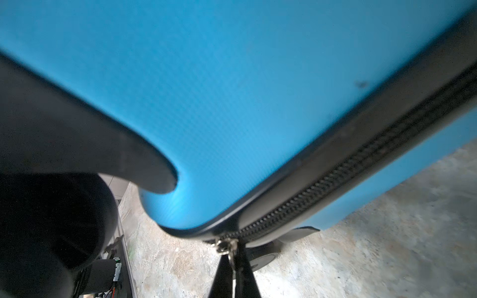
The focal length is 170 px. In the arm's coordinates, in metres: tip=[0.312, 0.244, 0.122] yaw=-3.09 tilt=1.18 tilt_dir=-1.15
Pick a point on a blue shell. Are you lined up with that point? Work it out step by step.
Blue shell: pixel (232, 90)
Where the gripper would land if it went straight down: (300, 262)
Error right in the picture ≈ 0.054 m, ignoring height (the point only appears left of the landing spot because of the viewpoint)
Error up in the picture ≈ 0.029 m
Picture right, in the arm's axes = (cos(yaw), sin(yaw)) = (cos(-3.09), sin(-3.09)) = (-0.999, -0.052)
Picture up, in the arm's axes = (-sin(yaw), cos(yaw)) = (0.052, -0.999)
Move = error right × picture right + error up × picture up = 0.054 × (-0.999, -0.052) + 0.029 × (0.052, -0.999) = (-0.052, -0.032) m
New position = tip + move = (0.312, 0.244) + (-0.052, -0.032) = (0.260, 0.212) m
Distance to move = √((-0.052)² + (-0.032)²) = 0.061 m
Lined up (within 0.02 m)? 0.061 ≥ 0.02, so no
